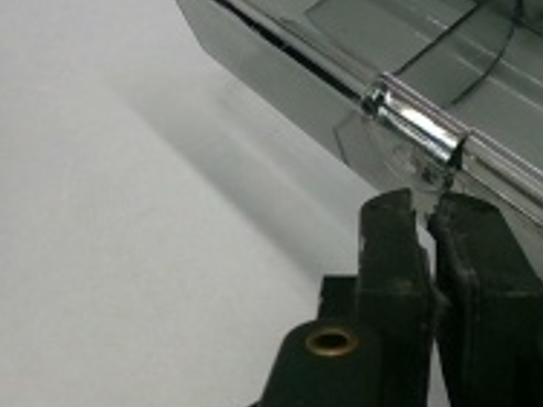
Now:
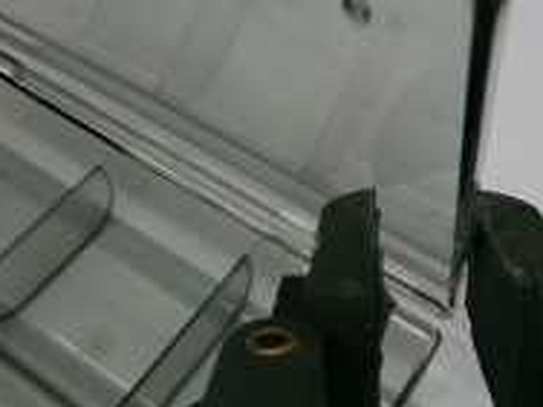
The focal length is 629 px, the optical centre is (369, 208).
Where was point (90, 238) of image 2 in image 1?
out of view
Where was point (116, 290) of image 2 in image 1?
out of view
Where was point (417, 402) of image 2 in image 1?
out of view
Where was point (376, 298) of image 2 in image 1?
on the gripper
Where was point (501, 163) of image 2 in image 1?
out of view
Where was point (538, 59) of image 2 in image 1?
out of view
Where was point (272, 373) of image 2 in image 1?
on the gripper
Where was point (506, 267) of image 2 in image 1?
on the gripper
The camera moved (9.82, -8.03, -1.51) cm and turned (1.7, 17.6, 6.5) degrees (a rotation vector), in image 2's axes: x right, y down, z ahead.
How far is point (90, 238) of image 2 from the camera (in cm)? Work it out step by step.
In image 1: out of view, so can't triangulate
Estimated depth ≈ 21.0 cm
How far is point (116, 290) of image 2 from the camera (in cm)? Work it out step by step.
In image 1: out of view, so can't triangulate
Estimated depth ≈ 20.1 cm
